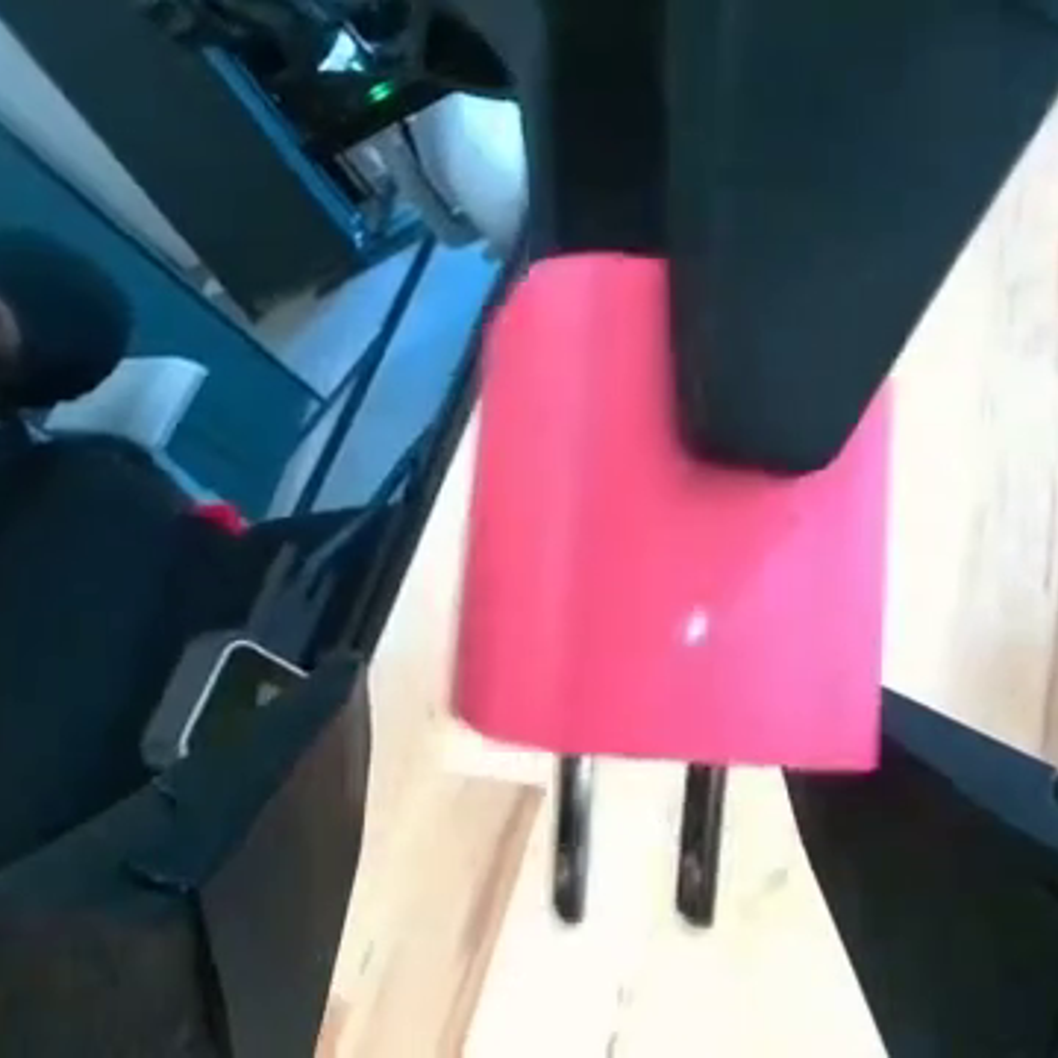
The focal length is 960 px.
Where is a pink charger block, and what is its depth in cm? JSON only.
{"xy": [674, 577], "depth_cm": 7.1}
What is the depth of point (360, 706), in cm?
9.5
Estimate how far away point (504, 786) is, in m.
0.272
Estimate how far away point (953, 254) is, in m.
0.066
